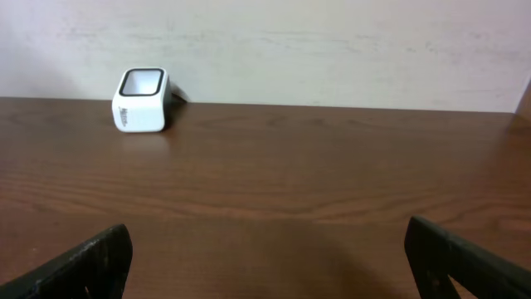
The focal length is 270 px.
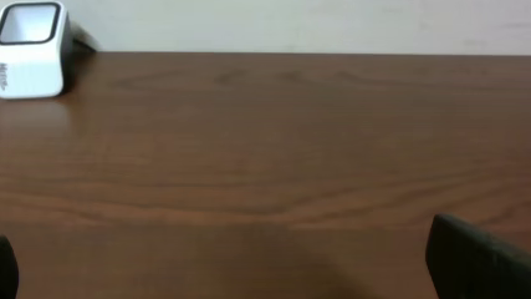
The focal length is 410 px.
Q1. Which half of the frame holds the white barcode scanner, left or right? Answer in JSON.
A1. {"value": "left"}

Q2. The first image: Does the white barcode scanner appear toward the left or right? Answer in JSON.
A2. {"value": "left"}

